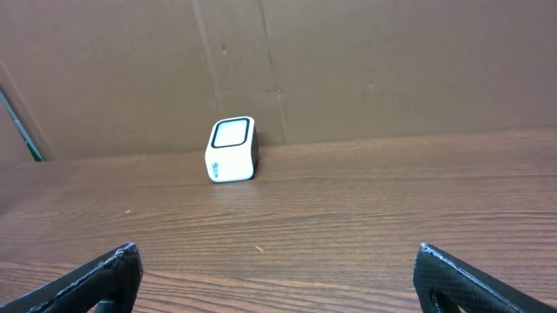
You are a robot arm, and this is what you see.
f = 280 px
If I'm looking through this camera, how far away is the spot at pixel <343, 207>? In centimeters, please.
From the lens, the spot at pixel <343, 207> is about 41.6cm away.
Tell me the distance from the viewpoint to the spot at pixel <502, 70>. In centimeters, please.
The estimated depth of the spot at pixel <502, 70> from the camera is 49.9cm.
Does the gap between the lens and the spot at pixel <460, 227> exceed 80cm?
No
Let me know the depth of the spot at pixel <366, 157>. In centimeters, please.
The range from the camera to the spot at pixel <366, 157> is 53.7cm.
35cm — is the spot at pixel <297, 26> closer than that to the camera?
No
